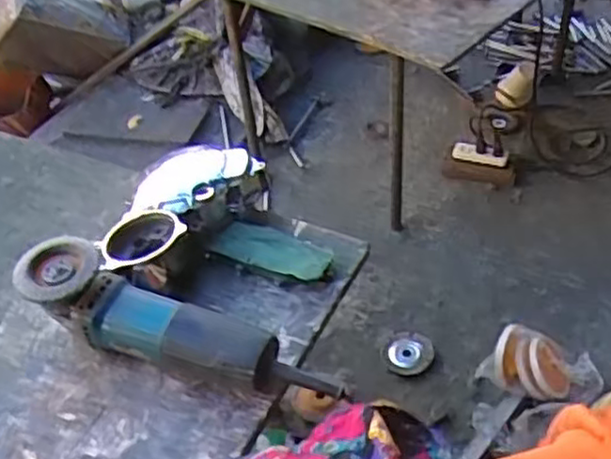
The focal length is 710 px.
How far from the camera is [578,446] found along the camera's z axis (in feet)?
1.169

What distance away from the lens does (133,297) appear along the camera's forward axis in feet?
2.427

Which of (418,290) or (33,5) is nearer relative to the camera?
(418,290)

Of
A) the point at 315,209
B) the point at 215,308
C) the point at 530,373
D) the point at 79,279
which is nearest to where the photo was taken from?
the point at 79,279

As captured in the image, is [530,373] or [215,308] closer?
[215,308]

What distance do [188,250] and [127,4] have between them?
66.19 inches

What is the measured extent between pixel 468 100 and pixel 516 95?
5.86 inches

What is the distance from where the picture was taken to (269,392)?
2.285ft

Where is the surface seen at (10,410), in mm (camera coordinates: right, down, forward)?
(-297, 182, 728)

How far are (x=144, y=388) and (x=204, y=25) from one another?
145.9 cm

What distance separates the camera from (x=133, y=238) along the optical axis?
841 mm

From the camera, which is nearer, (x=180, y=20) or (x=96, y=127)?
(x=96, y=127)

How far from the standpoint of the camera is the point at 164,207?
84.2 centimetres

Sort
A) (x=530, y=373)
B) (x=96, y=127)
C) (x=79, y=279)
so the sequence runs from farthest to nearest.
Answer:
(x=96, y=127)
(x=530, y=373)
(x=79, y=279)

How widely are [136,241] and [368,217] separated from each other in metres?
0.751

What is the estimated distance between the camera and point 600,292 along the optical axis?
4.308 feet

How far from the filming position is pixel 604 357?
1.162 m

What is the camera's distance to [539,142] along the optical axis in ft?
5.604

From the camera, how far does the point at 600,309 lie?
4.222 feet

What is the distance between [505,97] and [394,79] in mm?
738

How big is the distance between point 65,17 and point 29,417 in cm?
160.1

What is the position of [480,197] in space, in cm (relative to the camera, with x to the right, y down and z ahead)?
(38.5, -7.1, 155.9)

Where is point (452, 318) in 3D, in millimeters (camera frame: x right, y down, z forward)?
(264, 159, 1280)
